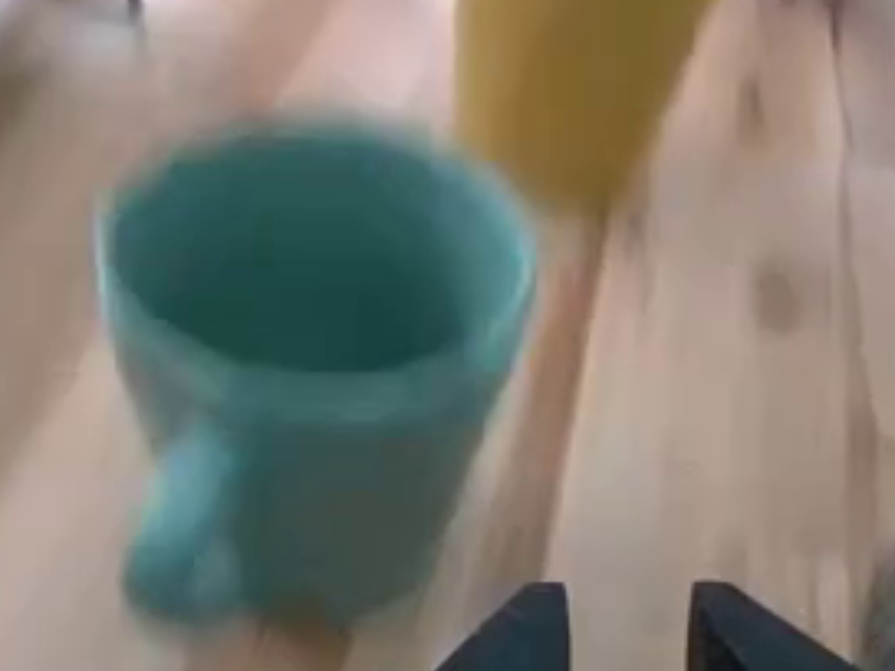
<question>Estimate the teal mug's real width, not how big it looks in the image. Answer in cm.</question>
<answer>7.4 cm.</answer>
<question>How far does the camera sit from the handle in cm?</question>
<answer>19.2 cm.</answer>
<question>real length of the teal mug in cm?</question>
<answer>11.6 cm.</answer>
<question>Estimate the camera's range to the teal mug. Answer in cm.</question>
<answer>25.8 cm.</answer>
